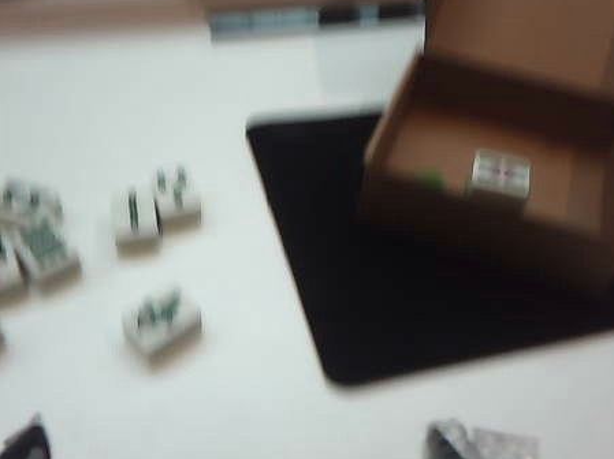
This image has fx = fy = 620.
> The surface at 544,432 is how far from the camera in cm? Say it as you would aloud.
Forty centimetres
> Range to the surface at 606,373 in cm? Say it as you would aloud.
Forty-four centimetres
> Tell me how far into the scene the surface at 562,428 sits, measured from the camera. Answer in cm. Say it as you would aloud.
Forty-one centimetres
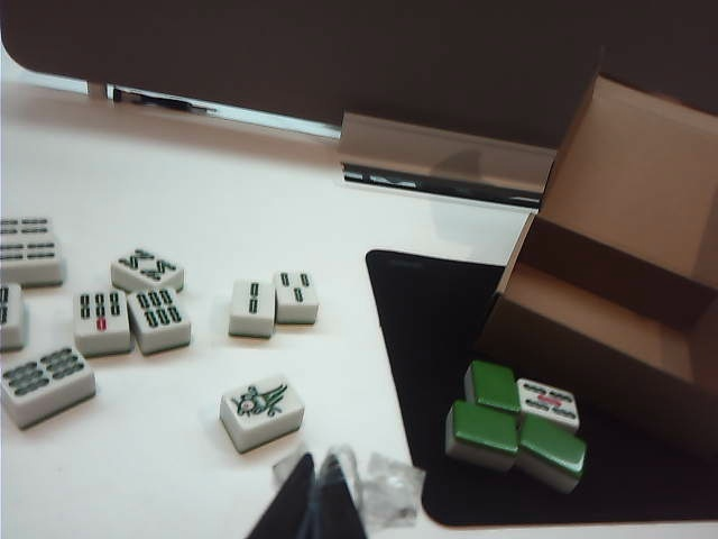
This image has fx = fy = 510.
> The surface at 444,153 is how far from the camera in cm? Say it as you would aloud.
Seventy-five centimetres
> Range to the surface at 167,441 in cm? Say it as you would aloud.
Thirty-one centimetres
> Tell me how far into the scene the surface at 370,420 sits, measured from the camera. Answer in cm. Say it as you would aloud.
Thirty-five centimetres
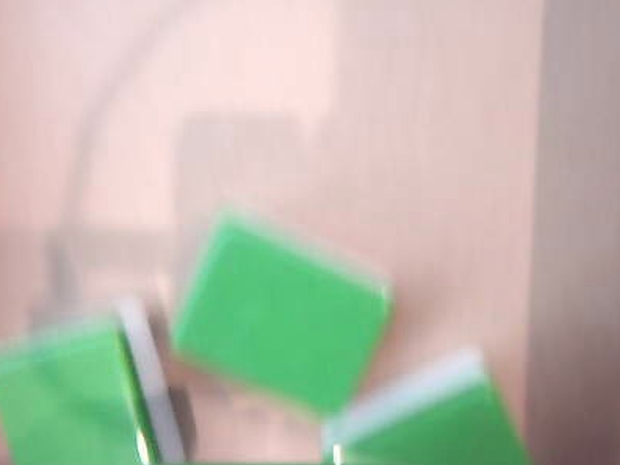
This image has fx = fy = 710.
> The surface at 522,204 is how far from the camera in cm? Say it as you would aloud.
Seventeen centimetres
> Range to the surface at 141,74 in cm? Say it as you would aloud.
Eighteen centimetres
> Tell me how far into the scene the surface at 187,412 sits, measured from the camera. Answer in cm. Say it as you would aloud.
Nineteen centimetres
